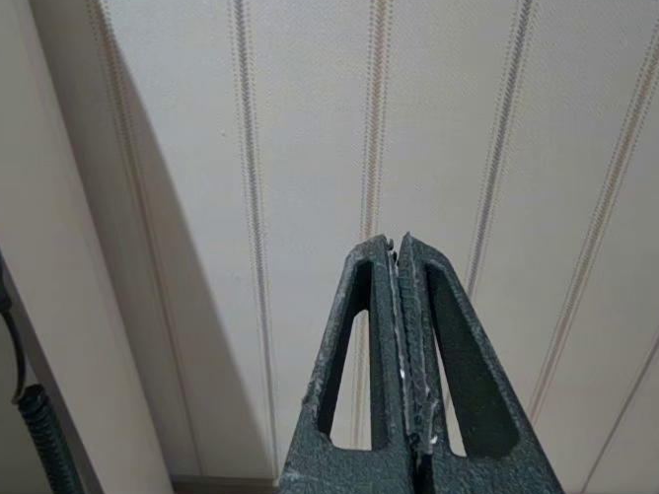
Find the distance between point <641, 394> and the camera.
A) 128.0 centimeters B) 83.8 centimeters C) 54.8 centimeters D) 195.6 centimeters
B)
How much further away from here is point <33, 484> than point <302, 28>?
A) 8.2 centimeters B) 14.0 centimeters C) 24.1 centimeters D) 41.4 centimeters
D)
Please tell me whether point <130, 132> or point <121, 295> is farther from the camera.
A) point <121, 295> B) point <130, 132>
A)
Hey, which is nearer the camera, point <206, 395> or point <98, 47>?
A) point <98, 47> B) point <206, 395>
A)
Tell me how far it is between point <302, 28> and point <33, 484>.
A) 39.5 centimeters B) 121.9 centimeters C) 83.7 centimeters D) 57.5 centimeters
C)
